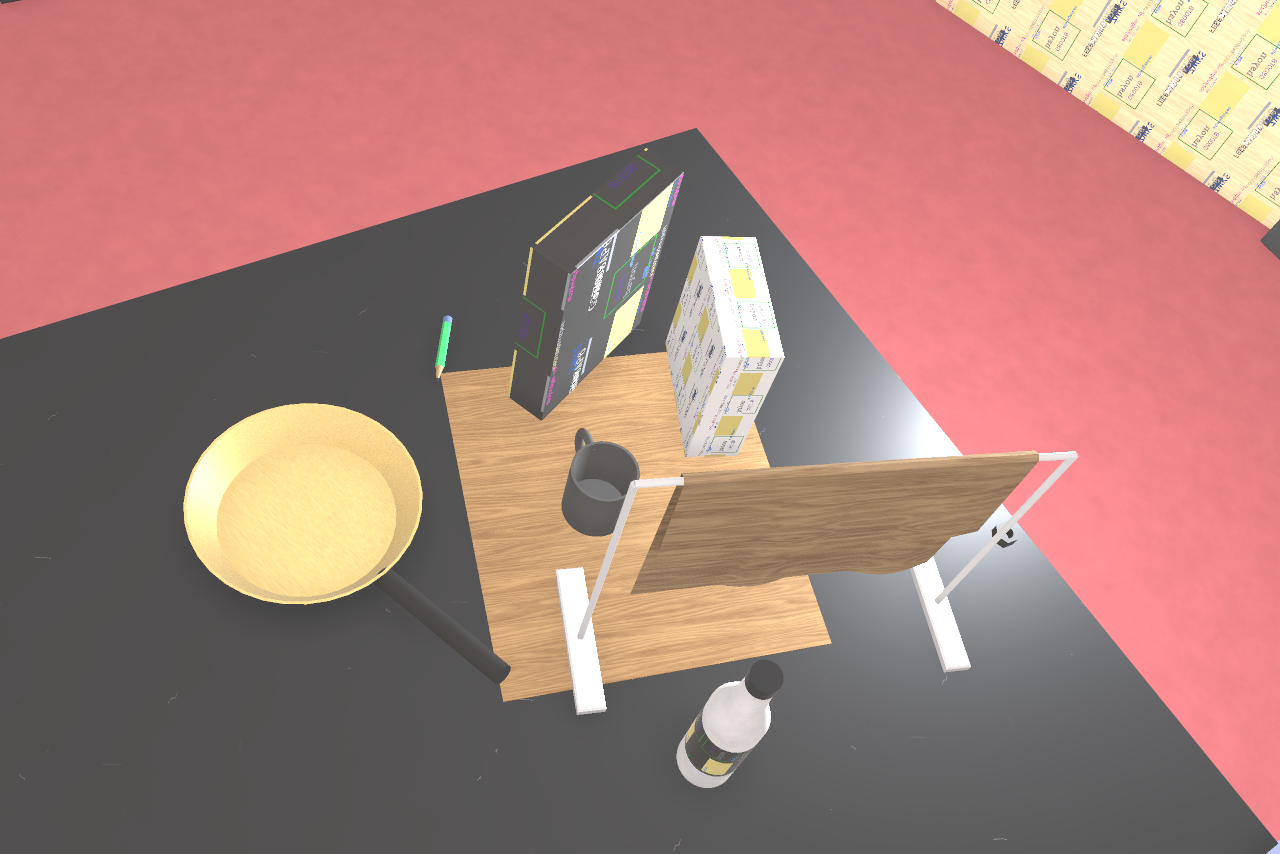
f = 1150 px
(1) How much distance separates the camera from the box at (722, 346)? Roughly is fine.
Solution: approx. 1.2 m
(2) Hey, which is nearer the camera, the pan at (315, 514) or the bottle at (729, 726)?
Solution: the bottle
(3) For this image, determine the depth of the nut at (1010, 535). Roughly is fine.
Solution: approx. 1.4 m
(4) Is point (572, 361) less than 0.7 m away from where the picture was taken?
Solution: nope
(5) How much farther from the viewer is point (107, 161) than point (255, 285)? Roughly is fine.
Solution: approx. 1.2 m
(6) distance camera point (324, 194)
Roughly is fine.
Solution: approx. 2.6 m
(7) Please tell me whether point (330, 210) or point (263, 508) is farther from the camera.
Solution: point (330, 210)
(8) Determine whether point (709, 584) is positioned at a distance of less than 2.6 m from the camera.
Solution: yep
